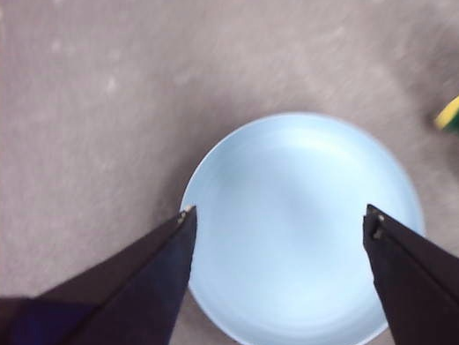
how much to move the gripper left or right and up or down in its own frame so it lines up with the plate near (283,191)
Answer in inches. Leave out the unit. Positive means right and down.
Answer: 0.1, 4.0
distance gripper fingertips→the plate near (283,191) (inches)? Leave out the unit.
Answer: 9.3
